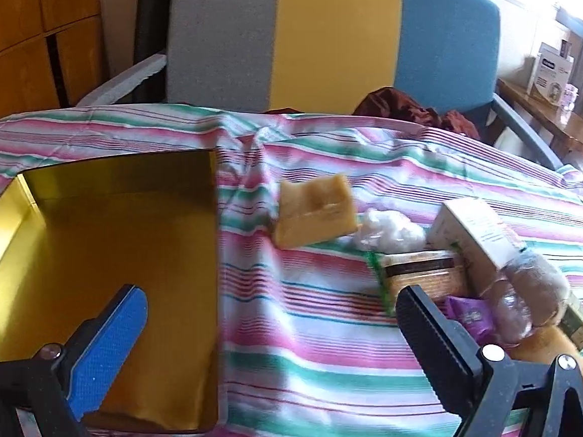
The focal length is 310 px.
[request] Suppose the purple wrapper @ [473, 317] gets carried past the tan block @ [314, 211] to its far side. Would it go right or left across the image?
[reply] left
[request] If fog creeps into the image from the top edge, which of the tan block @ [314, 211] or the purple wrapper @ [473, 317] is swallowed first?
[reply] the tan block
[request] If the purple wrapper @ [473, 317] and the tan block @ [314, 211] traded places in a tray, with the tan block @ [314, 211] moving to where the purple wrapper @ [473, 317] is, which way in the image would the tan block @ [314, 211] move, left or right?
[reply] right
